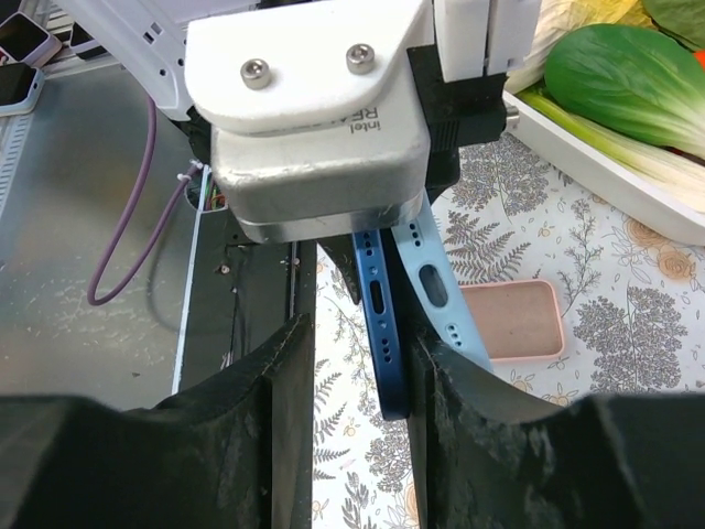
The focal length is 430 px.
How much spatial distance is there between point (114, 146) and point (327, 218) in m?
0.663

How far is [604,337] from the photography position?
38.6 centimetres

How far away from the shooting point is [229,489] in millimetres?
62

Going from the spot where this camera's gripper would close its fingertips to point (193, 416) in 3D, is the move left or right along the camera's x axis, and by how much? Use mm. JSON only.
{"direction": "left", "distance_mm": 23}

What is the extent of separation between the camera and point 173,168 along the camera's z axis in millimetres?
584

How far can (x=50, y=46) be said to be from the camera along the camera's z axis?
73.0 centimetres

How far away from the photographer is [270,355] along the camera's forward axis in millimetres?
104

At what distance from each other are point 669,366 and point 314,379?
0.320 m

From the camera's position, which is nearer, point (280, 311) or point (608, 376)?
point (608, 376)

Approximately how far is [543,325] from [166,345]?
15.78 inches

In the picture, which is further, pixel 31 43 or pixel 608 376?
pixel 31 43

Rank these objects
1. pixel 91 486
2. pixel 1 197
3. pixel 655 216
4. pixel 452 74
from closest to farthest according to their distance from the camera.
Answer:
pixel 91 486 → pixel 452 74 → pixel 655 216 → pixel 1 197

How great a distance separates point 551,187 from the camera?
44.7 centimetres

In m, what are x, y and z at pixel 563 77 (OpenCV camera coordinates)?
(0.199, -0.184, 0.411)

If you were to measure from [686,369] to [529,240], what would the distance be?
0.172m

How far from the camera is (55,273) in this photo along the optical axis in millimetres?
567

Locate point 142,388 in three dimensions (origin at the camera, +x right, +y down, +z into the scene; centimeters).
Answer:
(-23.8, 13.3, 47.6)

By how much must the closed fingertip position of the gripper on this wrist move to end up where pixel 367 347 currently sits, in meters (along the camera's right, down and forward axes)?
(0.012, 0.060, 0.286)

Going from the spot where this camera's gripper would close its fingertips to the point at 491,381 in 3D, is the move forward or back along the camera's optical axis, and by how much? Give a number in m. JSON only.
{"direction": "back", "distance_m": 0.063}

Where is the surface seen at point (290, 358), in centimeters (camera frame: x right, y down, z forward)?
(-1.6, 2.2, 10.7)

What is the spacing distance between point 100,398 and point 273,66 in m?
0.522

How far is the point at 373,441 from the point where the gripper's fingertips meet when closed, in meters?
0.291

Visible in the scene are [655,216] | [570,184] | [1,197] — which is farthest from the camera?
[1,197]

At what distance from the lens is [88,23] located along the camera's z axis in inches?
13.04

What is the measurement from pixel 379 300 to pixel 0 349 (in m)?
0.636

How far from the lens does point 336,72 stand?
0.079 metres

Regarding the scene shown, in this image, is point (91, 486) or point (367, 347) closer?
point (91, 486)
